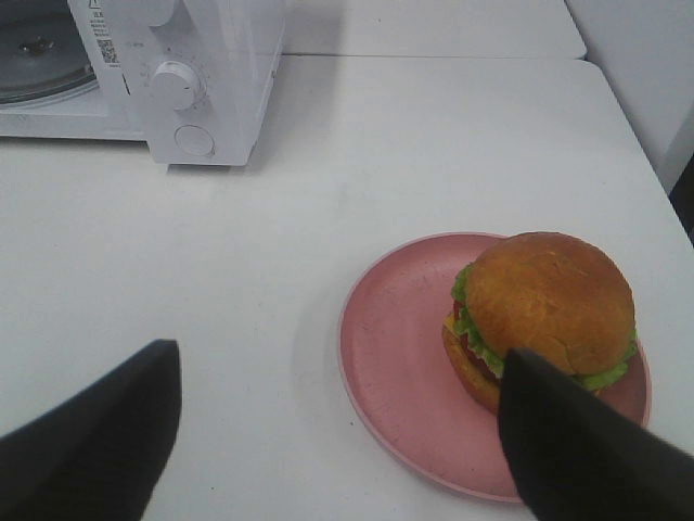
Pixel (448, 499) is it farther from camera than pixel (508, 127)?
No.
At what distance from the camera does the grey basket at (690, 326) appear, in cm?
Not in frame.
At which pixel can you see a pink round plate, and how far away, in cm?
(402, 368), 37.2 cm
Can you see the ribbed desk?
No.
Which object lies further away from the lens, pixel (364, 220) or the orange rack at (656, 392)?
Not in this picture.
